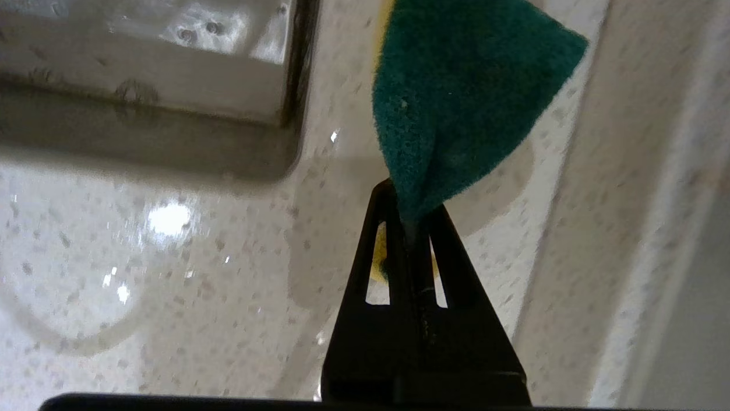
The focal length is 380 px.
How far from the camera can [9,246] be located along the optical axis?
0.123 metres

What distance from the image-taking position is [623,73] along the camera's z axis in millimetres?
130

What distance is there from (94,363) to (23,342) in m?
0.023

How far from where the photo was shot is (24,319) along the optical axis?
12.8 cm

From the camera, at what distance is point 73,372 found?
5.31 inches

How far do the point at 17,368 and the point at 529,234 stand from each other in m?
0.195

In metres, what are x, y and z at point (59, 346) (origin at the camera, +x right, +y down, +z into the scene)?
(-0.109, 0.050, 0.132)

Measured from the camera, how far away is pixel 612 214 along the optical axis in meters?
0.137

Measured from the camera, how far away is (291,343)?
0.474 feet

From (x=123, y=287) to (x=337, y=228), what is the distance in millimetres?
78

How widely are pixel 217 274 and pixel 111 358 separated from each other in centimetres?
5.0

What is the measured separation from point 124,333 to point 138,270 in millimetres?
25

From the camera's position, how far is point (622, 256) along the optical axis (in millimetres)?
136

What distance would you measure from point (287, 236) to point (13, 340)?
101mm

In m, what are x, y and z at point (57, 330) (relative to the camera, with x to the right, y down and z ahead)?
(-0.108, 0.044, 0.131)

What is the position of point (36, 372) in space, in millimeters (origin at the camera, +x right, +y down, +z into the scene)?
(-117, 60, 133)

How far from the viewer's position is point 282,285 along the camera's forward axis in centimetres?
14.0

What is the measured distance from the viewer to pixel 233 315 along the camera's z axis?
13.9 cm
